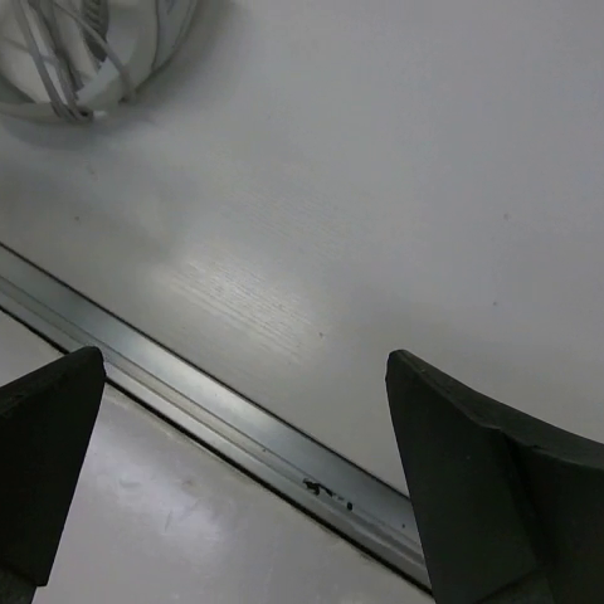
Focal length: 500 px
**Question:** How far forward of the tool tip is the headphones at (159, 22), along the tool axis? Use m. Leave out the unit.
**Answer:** 0.281

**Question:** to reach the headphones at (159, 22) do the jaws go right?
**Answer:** no

